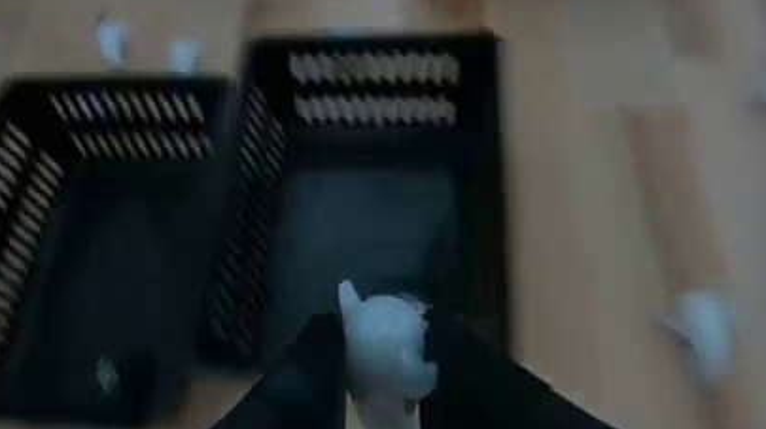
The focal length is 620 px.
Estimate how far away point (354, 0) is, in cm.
35.9
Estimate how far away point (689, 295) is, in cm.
24.7
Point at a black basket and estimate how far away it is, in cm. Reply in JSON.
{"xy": [50, 331], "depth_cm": 28.1}
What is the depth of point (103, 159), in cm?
31.9
